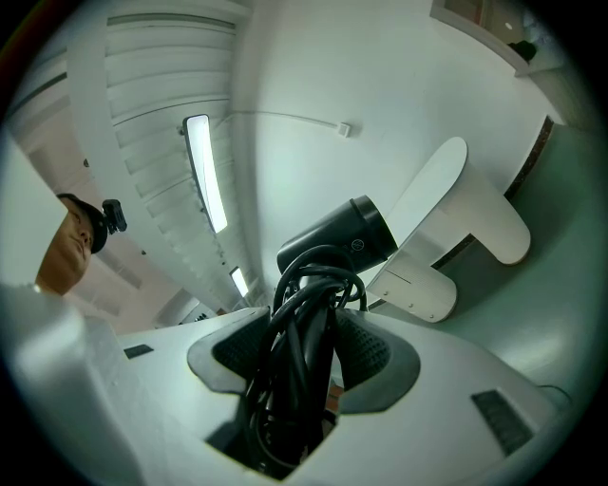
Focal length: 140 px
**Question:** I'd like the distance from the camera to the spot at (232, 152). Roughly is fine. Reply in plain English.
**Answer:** From the lens, the spot at (232, 152) is about 59 inches away.

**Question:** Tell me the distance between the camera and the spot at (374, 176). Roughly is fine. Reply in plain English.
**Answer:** Measured from the camera, the spot at (374, 176) is 38 inches away.

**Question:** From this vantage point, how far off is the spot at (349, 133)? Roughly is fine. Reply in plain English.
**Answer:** The distance between the camera and the spot at (349, 133) comes out to 34 inches.

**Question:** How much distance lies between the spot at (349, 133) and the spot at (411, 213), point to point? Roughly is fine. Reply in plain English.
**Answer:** The distance separating the spot at (349, 133) and the spot at (411, 213) is roughly 28 inches.

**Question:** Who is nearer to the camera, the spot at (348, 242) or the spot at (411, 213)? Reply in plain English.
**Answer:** Of the spot at (348, 242) and the spot at (411, 213), the lower depth value goes to the spot at (348, 242).

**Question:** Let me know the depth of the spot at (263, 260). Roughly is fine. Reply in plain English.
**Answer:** The distance between the camera and the spot at (263, 260) comes out to 114 inches.

